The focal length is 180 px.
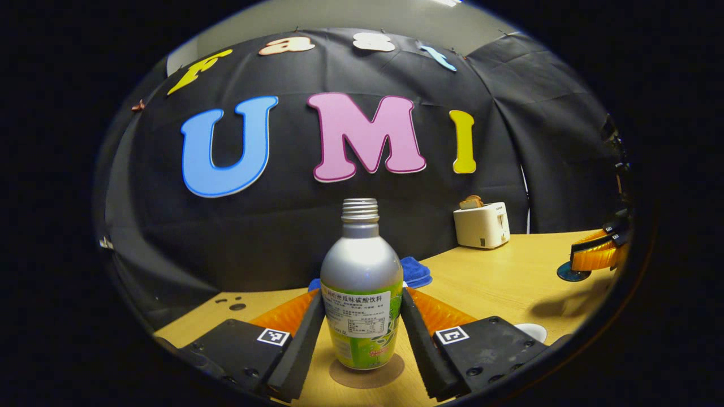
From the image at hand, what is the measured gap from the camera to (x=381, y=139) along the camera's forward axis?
514 mm

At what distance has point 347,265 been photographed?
10.6 cm

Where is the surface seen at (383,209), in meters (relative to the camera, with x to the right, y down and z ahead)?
(0.069, 0.008, 0.546)

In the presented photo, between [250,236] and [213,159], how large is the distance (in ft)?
0.88

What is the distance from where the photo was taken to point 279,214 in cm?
44.6

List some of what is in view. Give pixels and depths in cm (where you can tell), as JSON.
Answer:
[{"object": "round brown coaster", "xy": [366, 377]}, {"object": "silver bottle", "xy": [362, 265], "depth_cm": 10.5}]

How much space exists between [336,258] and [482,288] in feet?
1.26

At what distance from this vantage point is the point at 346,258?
109 mm

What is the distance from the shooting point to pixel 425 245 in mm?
611

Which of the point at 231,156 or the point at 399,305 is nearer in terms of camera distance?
the point at 399,305

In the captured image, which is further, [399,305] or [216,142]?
[216,142]

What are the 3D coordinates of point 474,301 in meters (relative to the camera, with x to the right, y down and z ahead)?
(0.228, 0.214, 0.260)

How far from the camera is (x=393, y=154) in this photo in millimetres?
529

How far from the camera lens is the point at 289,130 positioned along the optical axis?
423 mm

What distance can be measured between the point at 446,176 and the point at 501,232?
1.099 feet

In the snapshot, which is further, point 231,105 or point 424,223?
point 424,223

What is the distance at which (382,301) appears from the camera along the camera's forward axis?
104 mm

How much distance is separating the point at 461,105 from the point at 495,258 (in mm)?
776
